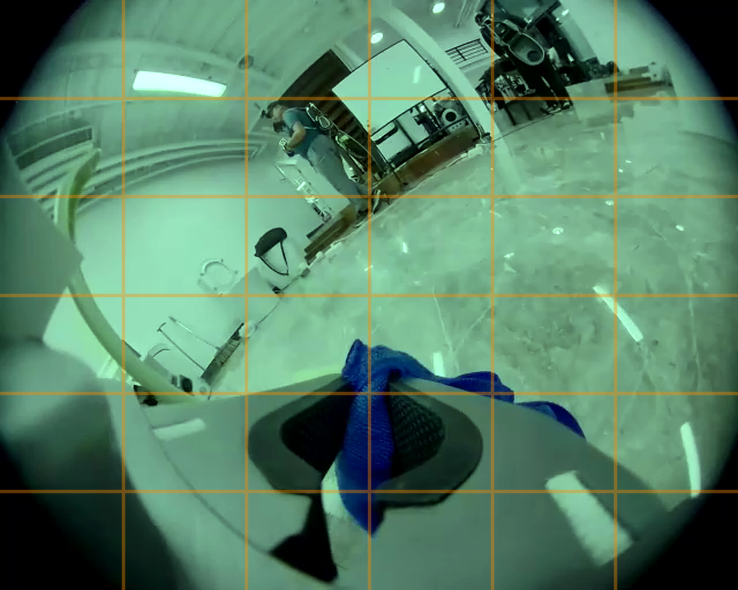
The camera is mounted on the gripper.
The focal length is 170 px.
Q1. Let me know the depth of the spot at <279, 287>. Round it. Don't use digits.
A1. Two hundred four centimetres

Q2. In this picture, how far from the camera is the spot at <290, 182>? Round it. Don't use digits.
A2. Three hundred sixty-one centimetres

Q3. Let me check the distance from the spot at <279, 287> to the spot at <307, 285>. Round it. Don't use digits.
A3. One hundred thirteen centimetres

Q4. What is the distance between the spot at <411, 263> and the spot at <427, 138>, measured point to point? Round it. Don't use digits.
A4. Two hundred seventy-six centimetres

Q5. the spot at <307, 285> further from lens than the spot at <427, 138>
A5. No

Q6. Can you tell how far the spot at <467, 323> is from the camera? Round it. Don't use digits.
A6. Twenty centimetres

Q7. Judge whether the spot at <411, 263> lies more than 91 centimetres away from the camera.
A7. No

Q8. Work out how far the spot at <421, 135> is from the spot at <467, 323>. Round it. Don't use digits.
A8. Three hundred six centimetres

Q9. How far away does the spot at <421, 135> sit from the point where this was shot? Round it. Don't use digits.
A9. Two hundred six centimetres

